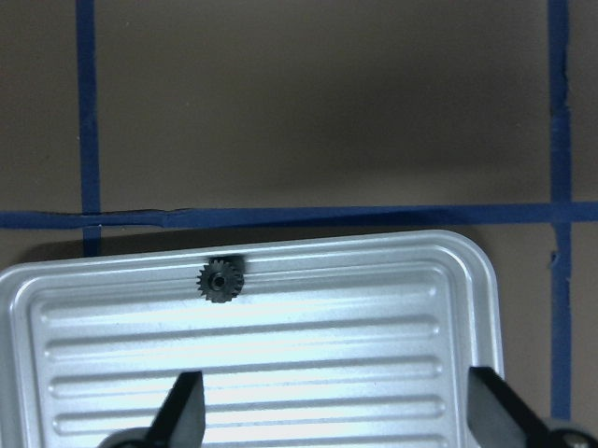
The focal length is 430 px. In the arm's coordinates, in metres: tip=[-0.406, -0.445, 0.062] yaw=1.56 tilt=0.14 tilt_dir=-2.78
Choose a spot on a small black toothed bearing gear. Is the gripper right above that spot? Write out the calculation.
Small black toothed bearing gear: at (220, 282)
Going straight down, the gripper lands at: (330, 338)
Gap right in the picture ≈ -0.054 m
Gap up in the picture ≈ 0.030 m
Picture right, in the arm's axes = (cos(yaw), sin(yaw)) = (cos(1.56), sin(1.56)) = (0.011, 1.000)
Picture up, in the arm's axes = (-sin(yaw), cos(yaw)) = (-1.000, 0.011)
Move = gap right × picture right + gap up × picture up = -0.054 × (0.011, 1.000) + 0.030 × (-1.000, 0.011) = (-0.031, -0.054) m
Target = tip + move = (-0.406, -0.445) + (-0.031, -0.054) = (-0.437, -0.499) m
Distance to move = √((-0.031)² + (-0.054)²) = 0.062 m
Lined up (within 0.02 m)? 0.062 ≥ 0.02, so no
